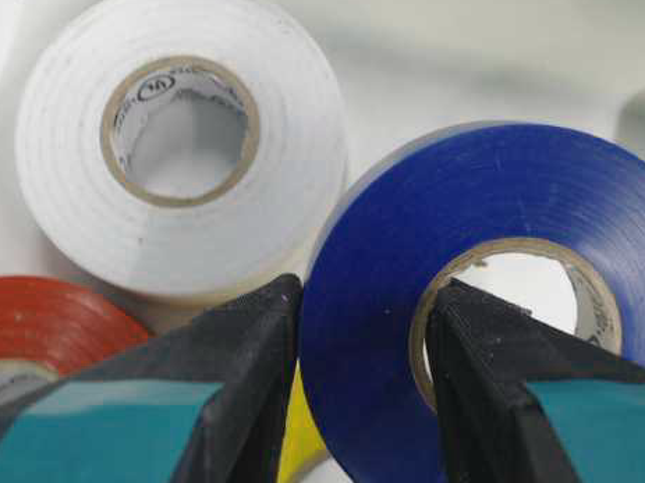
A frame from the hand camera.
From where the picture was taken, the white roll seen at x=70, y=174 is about 20.2 cm away.
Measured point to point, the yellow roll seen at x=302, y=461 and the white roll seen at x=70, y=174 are 8.3 cm apart.
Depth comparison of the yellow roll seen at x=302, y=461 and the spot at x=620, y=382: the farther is the yellow roll seen at x=302, y=461.
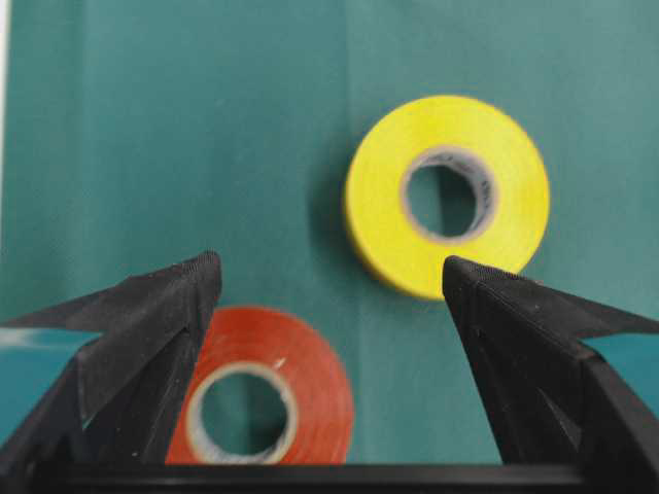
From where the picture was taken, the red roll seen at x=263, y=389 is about 23.8 cm away.
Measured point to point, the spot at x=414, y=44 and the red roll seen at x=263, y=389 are 14.8 cm apart.
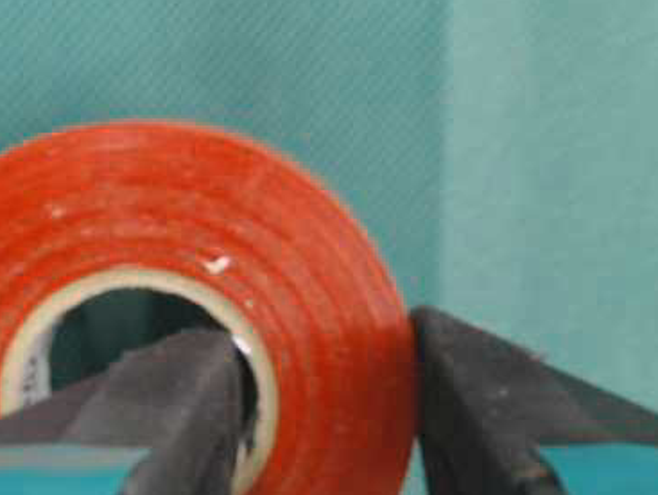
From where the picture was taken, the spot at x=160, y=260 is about 13.3 cm away.
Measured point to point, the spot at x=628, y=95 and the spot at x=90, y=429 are 10.8 cm apart.
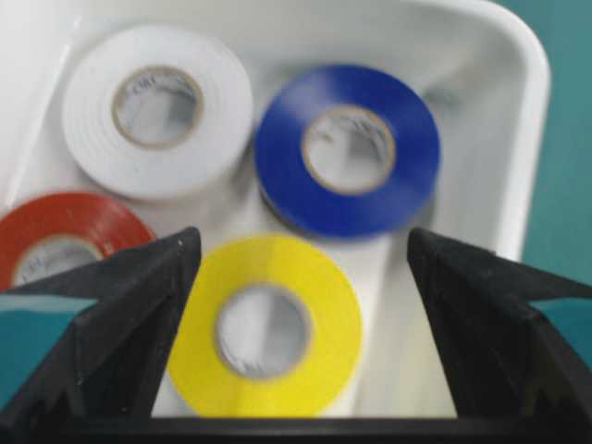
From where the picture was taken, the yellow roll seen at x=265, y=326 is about 23.3 cm away.
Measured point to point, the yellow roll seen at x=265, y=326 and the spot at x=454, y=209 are 9.0 cm apart.
